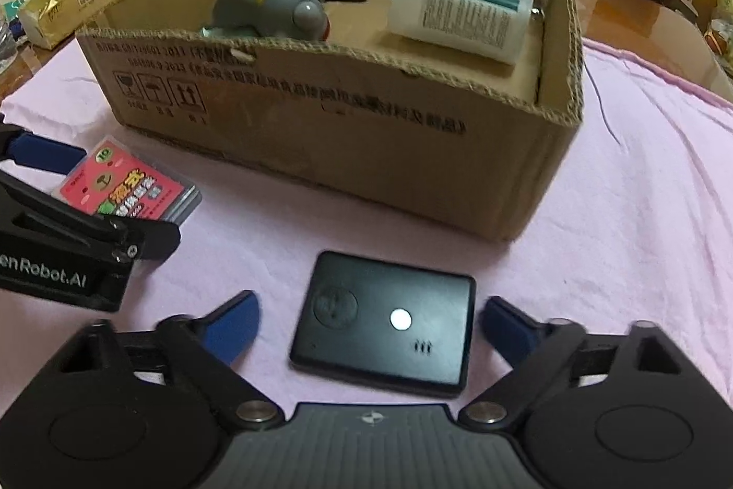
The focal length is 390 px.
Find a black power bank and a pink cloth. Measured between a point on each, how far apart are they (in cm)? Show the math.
Black power bank: pixel (375, 323), depth ~ 14.2 cm
Pink cloth: pixel (668, 216), depth ~ 17.8 cm
Difference across the image ~ 17.6 cm
Depth difference = 17.8 - 14.2 = 3.6 cm
Total distance = sqrt(difference across the image**2 + depth difference**2) = sqrt(17.6**2 + 3.6**2) = 18.0 cm
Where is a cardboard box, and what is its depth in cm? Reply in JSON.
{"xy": [459, 138], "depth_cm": 12.7}
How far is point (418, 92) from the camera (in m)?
0.12
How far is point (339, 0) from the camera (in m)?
0.28
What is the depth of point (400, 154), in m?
0.14
